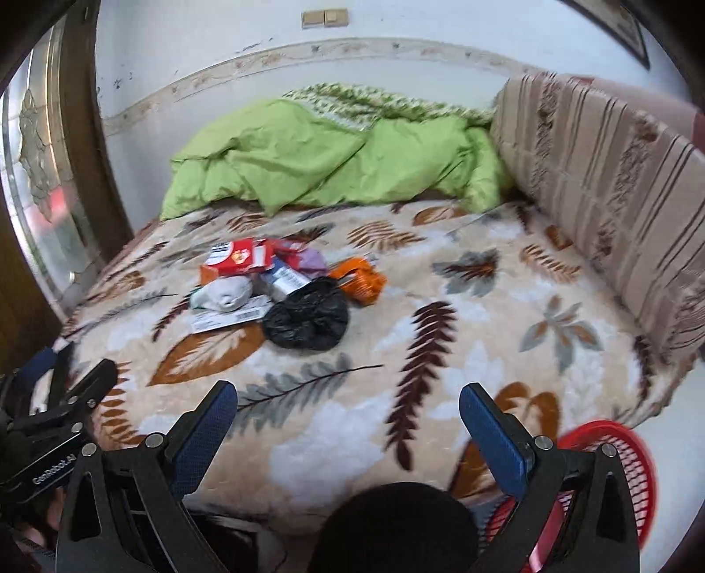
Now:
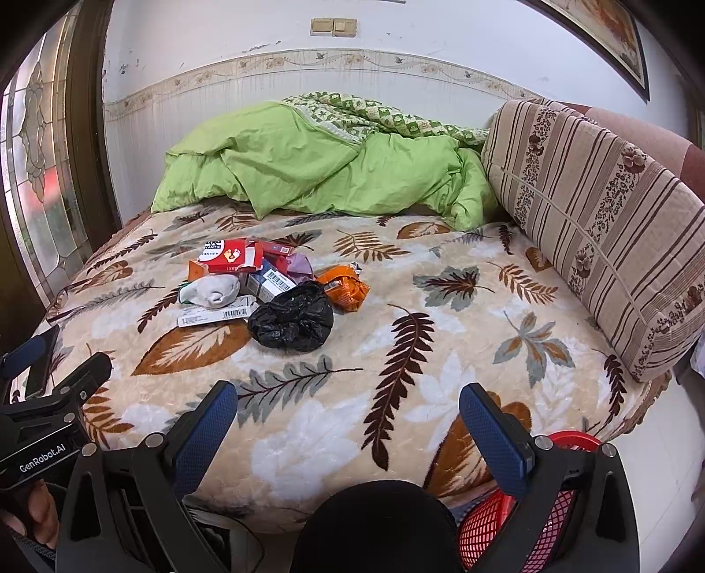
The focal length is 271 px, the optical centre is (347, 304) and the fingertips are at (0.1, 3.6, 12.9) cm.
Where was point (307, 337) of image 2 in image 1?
[323, 336]
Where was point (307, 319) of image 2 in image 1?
[321, 317]
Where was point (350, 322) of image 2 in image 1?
[369, 316]
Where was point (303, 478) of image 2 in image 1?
[325, 484]
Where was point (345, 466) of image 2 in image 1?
[368, 470]
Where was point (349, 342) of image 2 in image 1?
[368, 338]
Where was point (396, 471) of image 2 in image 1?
[420, 472]
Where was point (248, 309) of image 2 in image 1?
[262, 310]
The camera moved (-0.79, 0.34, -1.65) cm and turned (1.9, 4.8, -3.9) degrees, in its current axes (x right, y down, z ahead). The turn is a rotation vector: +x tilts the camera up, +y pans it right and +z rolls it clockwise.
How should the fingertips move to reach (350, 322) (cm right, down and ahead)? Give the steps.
Match in image 1: (369, 316)
Lens distortion: small
With the camera's turn undone = (369, 316) rotated by (-1.9, -4.8, 3.9) degrees = (345, 326)
Parallax in x = 345 − 350 = -5 px, too small to triangulate
Depth ≈ 37.9 cm
Right of the camera = (x − centre x) × depth ÷ focal length = (350 − 347) × 37.9 ÷ 271 = 0.4 cm
Down from the camera = (y − centre y) × depth ÷ focal length = (322 − 304) × 37.9 ÷ 271 = 2.5 cm
Offset = (right, down, depth) − fingertips = (0.4, 2.5, 37.9) − (0.1, 3.6, 12.9) = (0.3, -1.1, 25.0) cm
Between the fingers? no
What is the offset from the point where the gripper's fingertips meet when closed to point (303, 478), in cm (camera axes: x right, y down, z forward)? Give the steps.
Match in image 1: (325, 484)
Lens distortion: large, but it mostly cancels out here
With the camera's turn undone = (325, 484) rotated by (-1.9, -4.8, 3.9) degrees = (288, 497)
Parallax in y = 497 − 478 = 19 px
Pixels from centre = 497 − 304 = 193 px
Depth = (focal length × move down − pixels from centre × move ahead) ÷ parallax = (271 × 0.34 − 193 × (-1.65)) ÷ 19 = (92.14 − (-318.45)) ÷ 19 = 410.59 ÷ 19 = 21.6 cm
Right of the camera ≈ -4.2 cm
Down from the camera ≈ 16.6 cm
Offset = (right, down, depth) − fingertips = (-4.2, 16.6, 21.6) − (0.1, 3.6, 12.9) = (-4.3, 13.0, 8.7) cm
Between the fingers? no
